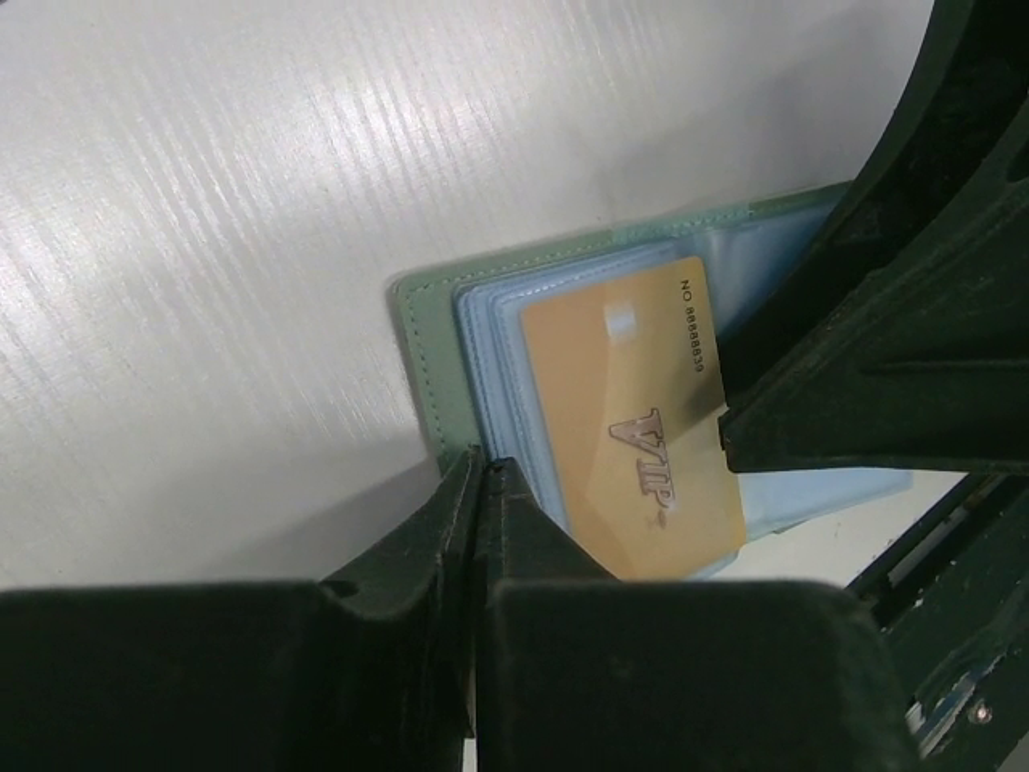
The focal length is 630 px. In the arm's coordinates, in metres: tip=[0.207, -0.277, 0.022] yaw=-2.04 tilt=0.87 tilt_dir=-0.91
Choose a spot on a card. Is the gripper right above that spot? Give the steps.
Card: at (623, 354)
Where the gripper would land: (478, 466)
Gap right in the image ≈ 0.033 m
Gap up in the image ≈ 0.027 m
Image right, in the arm's axes = (cos(yaw), sin(yaw)) = (cos(-2.04), sin(-2.04)) = (-0.452, -0.892)
Image up, in the arm's axes = (-sin(yaw), cos(yaw)) = (0.892, -0.452)
Move = gap right × image right + gap up × image up = 0.033 × (-0.452, -0.892) + 0.027 × (0.892, -0.452) = (0.009, -0.042) m
Target = tip + move = (0.207, -0.277) + (0.009, -0.042) = (0.216, -0.319) m
Length of the move = √(0.009² + (-0.042)²) = 0.043 m
Lined up (within 0.02 m)? 0.043 ≥ 0.02, so no
